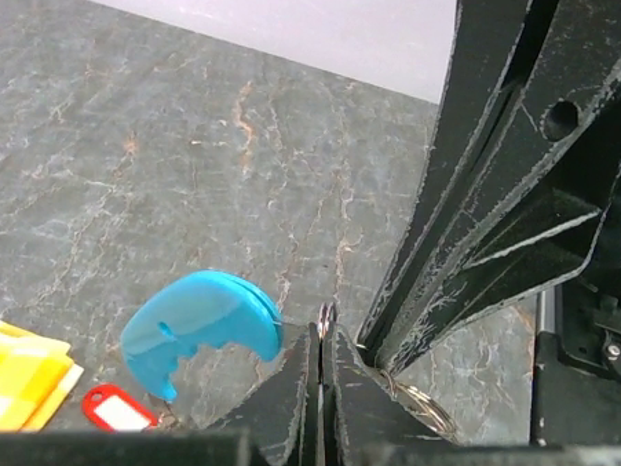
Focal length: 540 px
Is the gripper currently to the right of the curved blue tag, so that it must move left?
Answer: yep
